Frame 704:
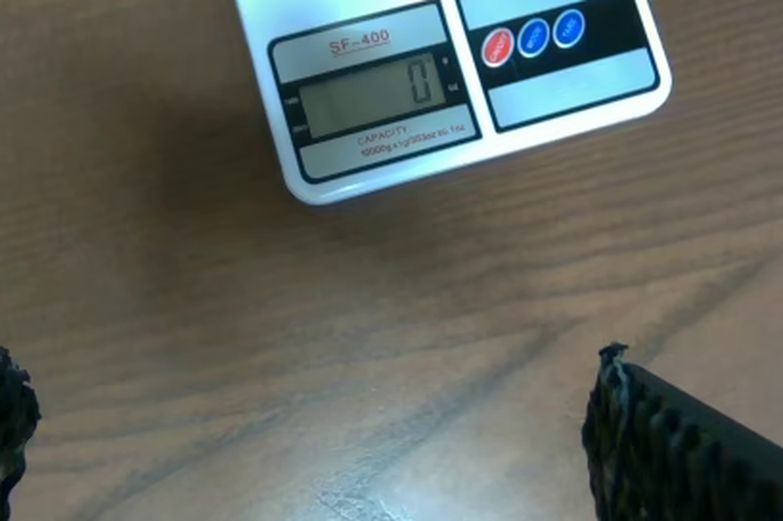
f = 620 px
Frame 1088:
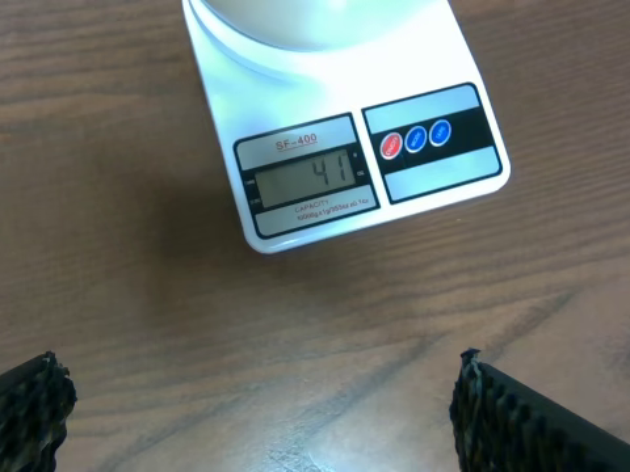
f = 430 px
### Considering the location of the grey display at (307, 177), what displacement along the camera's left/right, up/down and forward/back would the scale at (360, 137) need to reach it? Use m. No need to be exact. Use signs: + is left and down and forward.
(+0.03, +0.02, +0.00)

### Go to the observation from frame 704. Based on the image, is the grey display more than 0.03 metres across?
no

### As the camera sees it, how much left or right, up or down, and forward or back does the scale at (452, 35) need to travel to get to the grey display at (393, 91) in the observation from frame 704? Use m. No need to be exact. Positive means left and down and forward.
(+0.02, +0.02, +0.00)

